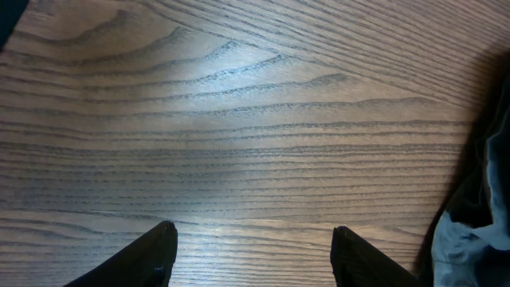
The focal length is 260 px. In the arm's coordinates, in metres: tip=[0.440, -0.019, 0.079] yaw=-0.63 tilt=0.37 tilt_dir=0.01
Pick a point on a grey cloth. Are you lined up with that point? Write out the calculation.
Grey cloth: pixel (472, 234)
Going straight down, the gripper lands at: (216, 164)
Error right in the picture ≈ 0.253 m
Error up in the picture ≈ -0.093 m
Picture right, in the arm's axes = (cos(yaw), sin(yaw)) = (cos(-0.63), sin(-0.63)) = (0.808, -0.589)
Picture up, in the arm's axes = (-sin(yaw), cos(yaw)) = (0.589, 0.808)
Move = error right * picture right + error up * picture up = 0.253 * (0.808, -0.589) + (-0.093) * (0.589, 0.808) = (0.150, -0.224) m
Goal = tip + move = (0.440, -0.019) + (0.150, -0.224) = (0.590, -0.243) m
Length of the move = sqrt(0.150^2 + (-0.224)^2) = 0.270 m
Lined up (within 0.02 m)? 0.270 >= 0.02, so no
